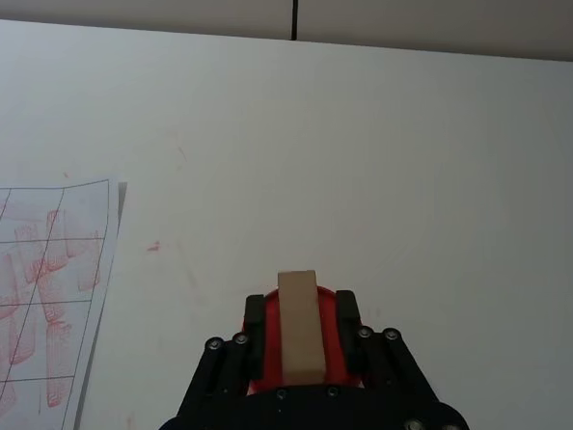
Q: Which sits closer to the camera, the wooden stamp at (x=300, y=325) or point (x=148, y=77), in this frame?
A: wooden stamp at (x=300, y=325)
